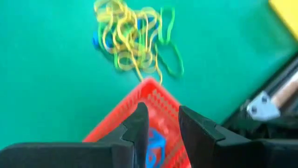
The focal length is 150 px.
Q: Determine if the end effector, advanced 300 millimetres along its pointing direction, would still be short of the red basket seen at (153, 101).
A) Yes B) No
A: B)
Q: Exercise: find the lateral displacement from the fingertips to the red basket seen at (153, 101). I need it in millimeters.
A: Left: 6 millimetres
